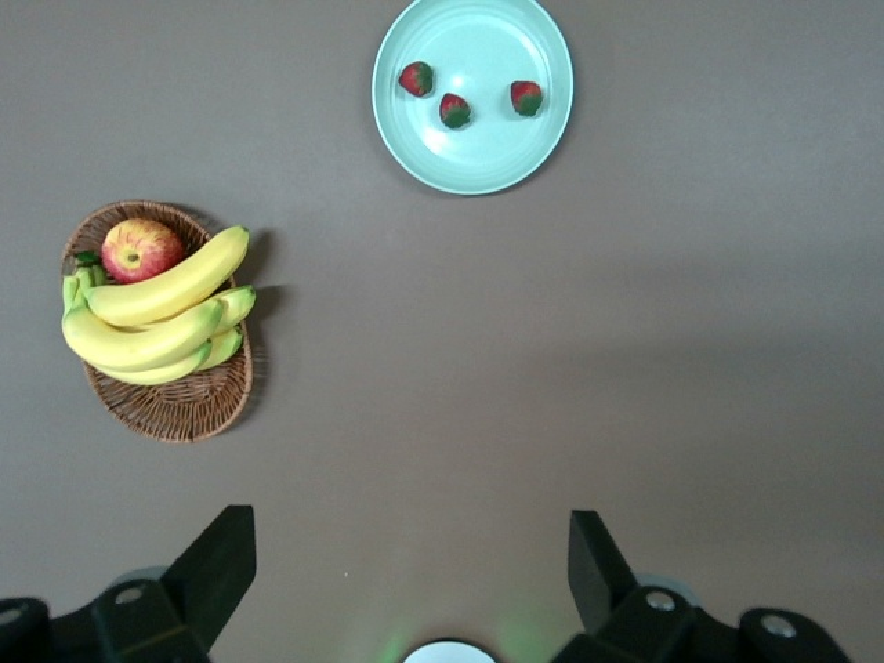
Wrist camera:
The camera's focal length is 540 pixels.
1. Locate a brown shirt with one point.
Not in frame.
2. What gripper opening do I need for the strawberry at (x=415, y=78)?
3.2 cm.
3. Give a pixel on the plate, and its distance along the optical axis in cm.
(x=477, y=163), 55.7 cm
